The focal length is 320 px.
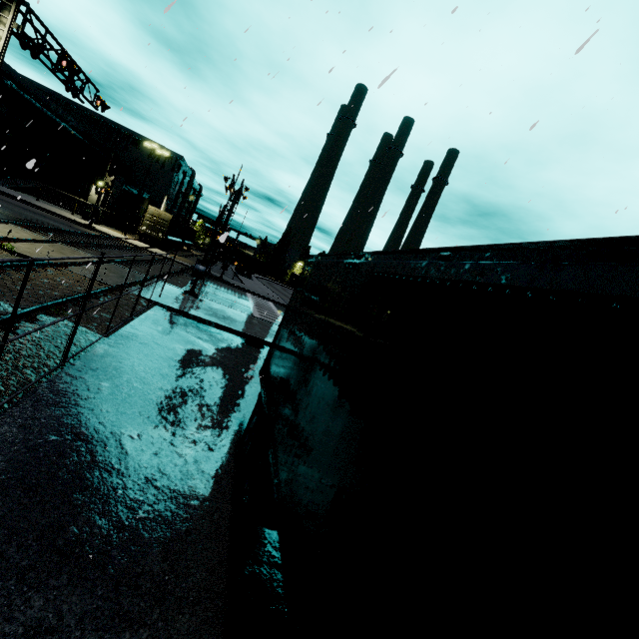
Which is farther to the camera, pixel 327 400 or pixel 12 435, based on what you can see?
pixel 12 435

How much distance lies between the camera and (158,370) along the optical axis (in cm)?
757

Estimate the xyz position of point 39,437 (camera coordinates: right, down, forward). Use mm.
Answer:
(-3523, 1488, 4020)

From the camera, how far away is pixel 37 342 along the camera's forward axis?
5.91 metres

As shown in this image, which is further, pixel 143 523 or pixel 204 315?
pixel 204 315

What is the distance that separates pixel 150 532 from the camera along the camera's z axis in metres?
3.78

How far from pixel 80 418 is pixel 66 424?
0.23m

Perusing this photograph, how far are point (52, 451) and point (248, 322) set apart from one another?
12.4 metres

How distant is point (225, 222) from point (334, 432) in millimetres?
33531

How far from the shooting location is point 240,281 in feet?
156

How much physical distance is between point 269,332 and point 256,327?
685 mm

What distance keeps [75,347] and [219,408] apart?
10.4ft

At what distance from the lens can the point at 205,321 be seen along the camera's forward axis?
13242 millimetres

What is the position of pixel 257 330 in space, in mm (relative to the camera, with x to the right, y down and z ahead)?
(-2969, 546, 15203)

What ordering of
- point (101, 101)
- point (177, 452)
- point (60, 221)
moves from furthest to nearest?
point (60, 221)
point (101, 101)
point (177, 452)

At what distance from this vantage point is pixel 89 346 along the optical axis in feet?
22.4

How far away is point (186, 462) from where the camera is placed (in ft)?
17.0

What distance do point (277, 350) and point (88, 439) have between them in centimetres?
319

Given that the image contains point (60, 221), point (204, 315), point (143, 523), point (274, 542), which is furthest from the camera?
point (60, 221)

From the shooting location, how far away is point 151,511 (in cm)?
405

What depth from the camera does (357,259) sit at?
398 centimetres

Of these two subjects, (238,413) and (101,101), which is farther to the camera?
(101,101)

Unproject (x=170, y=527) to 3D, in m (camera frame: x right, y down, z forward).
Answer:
(-1.84, 2.57, 3.95)
